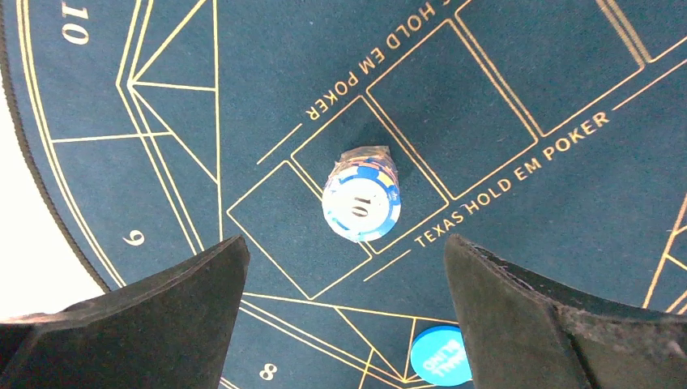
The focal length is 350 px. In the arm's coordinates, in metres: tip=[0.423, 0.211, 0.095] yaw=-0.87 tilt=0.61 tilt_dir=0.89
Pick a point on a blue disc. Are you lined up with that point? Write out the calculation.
Blue disc: pixel (440, 365)
Spot straight below the gripper: (353, 216)
Error right in the image ~ 0.058 m
Error up in the image ~ -0.129 m
Image right, in the arm's axes = (cos(yaw), sin(yaw)) = (cos(-0.87), sin(-0.87)) = (0.645, -0.764)
Image up, in the arm's axes = (-sin(yaw), cos(yaw)) = (0.764, 0.645)
Move = error right * image right + error up * image up = 0.058 * (0.645, -0.764) + (-0.129) * (0.764, 0.645) = (-0.061, -0.128) m
New position = tip + move = (0.423, 0.211) + (-0.061, -0.128) = (0.362, 0.083) m
Distance to move = sqrt((-0.061)**2 + (-0.128)**2) = 0.142 m
Lined up (within 0.02 m)? 0.142 >= 0.02, so no
